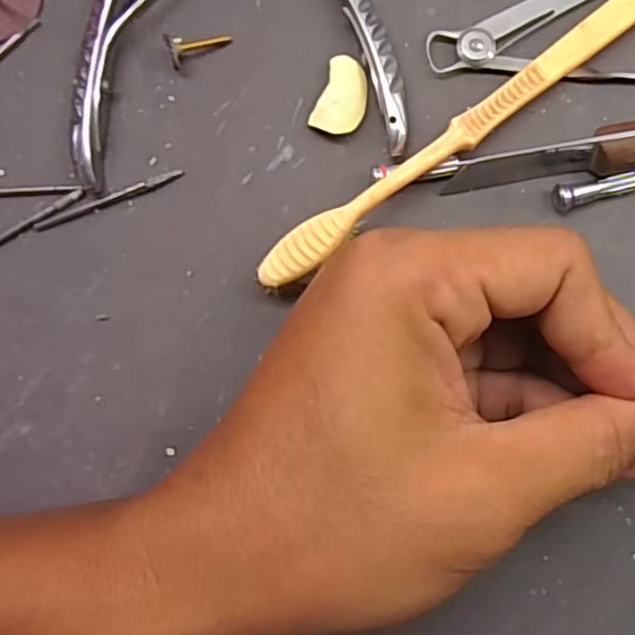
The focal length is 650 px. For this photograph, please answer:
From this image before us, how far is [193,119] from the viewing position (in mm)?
232

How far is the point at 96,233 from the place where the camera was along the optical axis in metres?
0.235

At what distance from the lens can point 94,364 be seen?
0.232 m

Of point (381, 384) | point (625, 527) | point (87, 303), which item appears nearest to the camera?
point (381, 384)

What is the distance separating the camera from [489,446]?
5.83 inches

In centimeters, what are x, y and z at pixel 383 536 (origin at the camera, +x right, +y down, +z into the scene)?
(1.5, 4.6, 14.2)

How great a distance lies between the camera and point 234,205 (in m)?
0.223

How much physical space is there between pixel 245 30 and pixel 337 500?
166 mm

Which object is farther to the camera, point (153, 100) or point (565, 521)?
point (153, 100)

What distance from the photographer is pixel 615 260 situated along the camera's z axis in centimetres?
20.6

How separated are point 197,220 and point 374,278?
0.321 ft

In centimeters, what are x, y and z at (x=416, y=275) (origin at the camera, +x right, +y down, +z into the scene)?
(2.3, -1.0, 14.6)

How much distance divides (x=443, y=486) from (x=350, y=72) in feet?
0.469

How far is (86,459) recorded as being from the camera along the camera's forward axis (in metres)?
0.230

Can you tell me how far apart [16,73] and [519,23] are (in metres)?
0.175

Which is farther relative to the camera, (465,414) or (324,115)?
(324,115)

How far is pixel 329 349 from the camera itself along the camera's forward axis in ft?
0.483

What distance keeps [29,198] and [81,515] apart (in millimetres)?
115

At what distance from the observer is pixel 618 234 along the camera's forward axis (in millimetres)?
206

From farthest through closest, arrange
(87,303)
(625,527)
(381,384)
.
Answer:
(87,303) > (625,527) > (381,384)

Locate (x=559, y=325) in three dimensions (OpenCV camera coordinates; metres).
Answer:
(0.061, 0.002, 0.156)

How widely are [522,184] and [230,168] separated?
0.099m

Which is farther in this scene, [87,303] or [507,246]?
[87,303]
